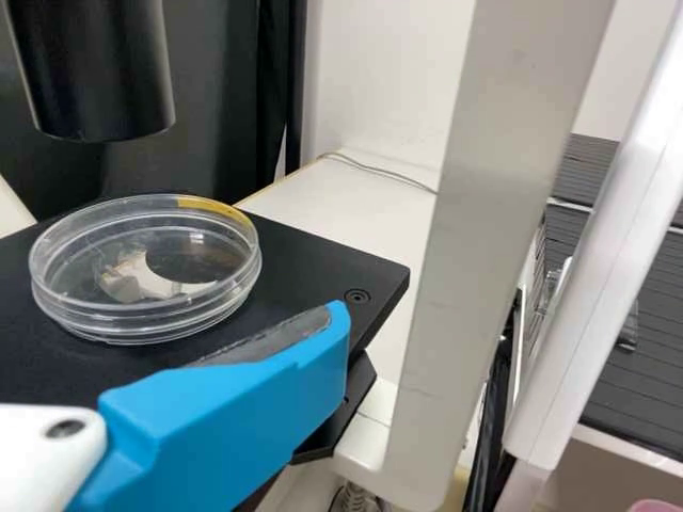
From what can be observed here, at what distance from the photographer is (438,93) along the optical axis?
2.682ft

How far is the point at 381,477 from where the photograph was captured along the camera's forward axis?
0.18 m

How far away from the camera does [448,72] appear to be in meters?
0.80

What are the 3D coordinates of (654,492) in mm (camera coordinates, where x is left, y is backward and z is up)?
(-131, -200, -99)

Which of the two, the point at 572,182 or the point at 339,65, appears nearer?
the point at 572,182

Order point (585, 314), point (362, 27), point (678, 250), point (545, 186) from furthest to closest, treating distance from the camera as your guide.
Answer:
point (362, 27) > point (678, 250) > point (585, 314) > point (545, 186)

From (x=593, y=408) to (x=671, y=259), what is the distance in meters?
0.19

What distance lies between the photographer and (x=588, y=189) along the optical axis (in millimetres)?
453

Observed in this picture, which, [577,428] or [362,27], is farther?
[362,27]

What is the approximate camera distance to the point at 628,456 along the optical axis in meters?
0.20

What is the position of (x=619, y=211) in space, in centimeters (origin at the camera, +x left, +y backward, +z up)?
(-9.2, -16.0, 1.4)

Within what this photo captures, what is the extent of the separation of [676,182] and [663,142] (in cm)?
1.3

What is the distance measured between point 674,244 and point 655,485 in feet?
0.77

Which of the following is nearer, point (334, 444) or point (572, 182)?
point (334, 444)

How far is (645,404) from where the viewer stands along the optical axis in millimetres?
221

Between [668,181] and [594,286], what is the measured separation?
4.0cm

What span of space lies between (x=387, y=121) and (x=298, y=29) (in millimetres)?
221

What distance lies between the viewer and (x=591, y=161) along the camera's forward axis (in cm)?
51.8

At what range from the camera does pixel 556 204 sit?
1.368ft

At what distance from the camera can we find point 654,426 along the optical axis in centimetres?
21.1

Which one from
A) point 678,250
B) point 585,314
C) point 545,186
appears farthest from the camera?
point 678,250

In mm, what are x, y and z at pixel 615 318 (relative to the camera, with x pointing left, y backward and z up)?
(-93, -165, -22)
